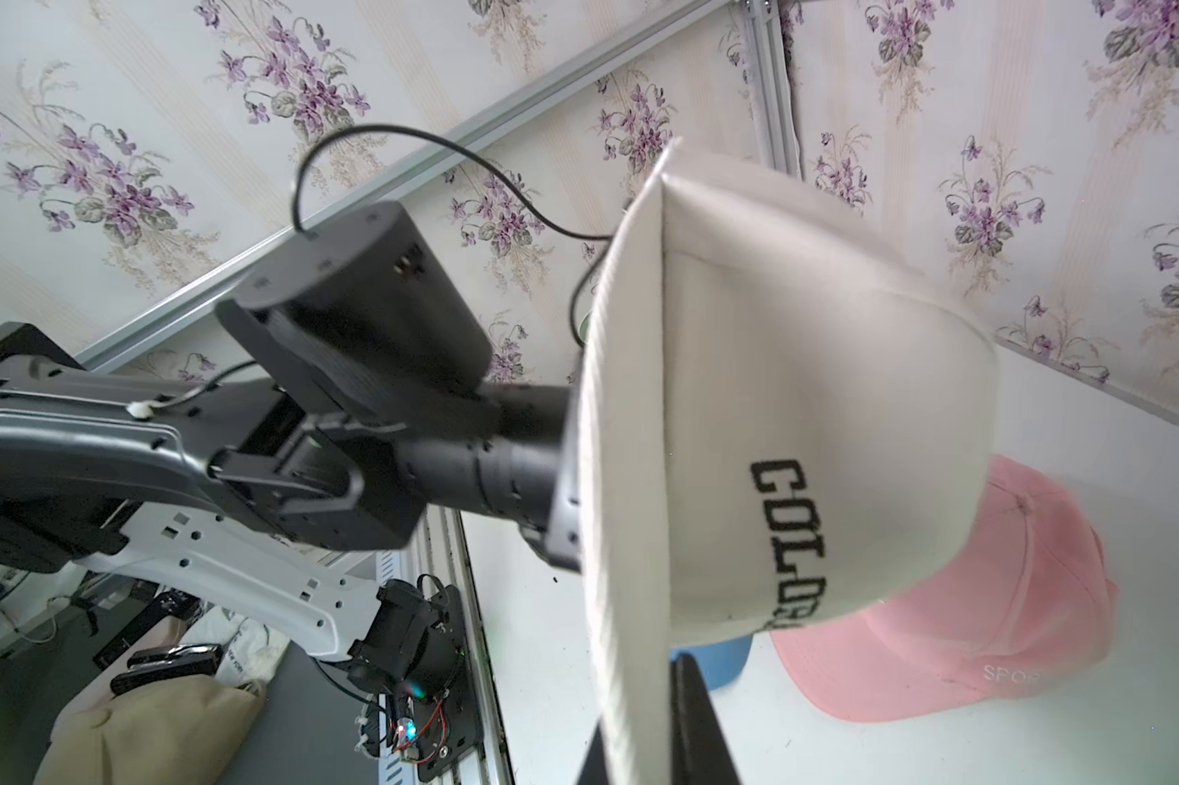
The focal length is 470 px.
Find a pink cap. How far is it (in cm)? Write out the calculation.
Pixel: (988, 611)
Edges: (842, 720), (1090, 524)
Apparent span = sqrt((1090 - 842)^2 + (720 - 524)^2) = 316 px
Physical span: about 23.5 cm
Depth = focal length * physical span / apparent span = 470 * 23.5 / 316 = 35.0 cm
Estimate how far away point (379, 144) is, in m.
0.547
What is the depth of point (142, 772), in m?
0.507
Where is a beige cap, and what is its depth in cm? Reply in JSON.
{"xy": [142, 756], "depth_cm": 51.0}
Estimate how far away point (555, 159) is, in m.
0.642
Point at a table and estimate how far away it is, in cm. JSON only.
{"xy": [1167, 574], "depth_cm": 38.0}
